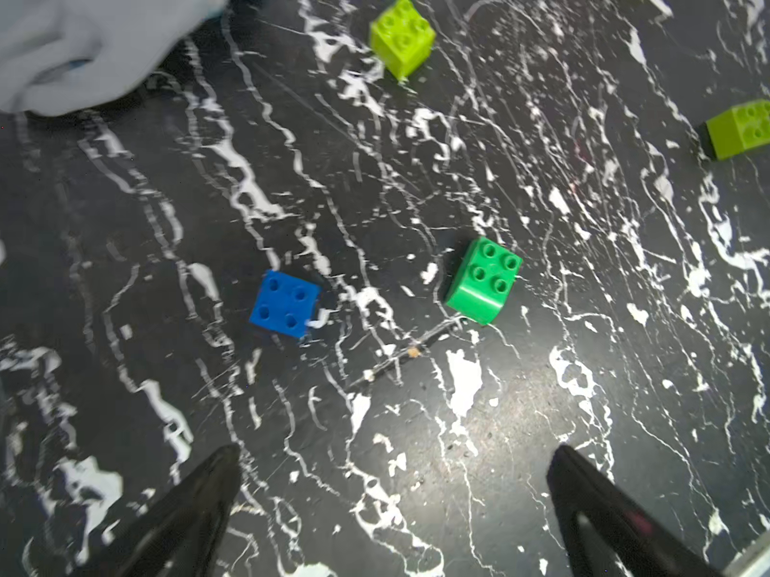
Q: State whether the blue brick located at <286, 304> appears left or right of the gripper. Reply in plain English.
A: Measured against the claw, the blue brick located at <286, 304> lies left.
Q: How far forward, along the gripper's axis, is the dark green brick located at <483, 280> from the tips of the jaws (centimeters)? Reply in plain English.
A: Measured along the approach axis, the fingertips are short of the dark green brick located at <483, 280> by 12.4 cm.
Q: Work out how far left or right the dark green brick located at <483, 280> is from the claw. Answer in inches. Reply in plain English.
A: The left/right gap between the gripper fingers and the dark green brick located at <483, 280> measures 2.2 in right.
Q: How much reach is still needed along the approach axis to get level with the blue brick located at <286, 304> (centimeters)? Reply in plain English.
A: Looking down the gripper's axis, the fingertips are behind the blue brick located at <286, 304> by 10.6 cm.
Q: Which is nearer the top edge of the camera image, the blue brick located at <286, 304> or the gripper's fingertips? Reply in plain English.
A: The blue brick located at <286, 304> is nearer the top of the camera image than the gripper's fingertips.
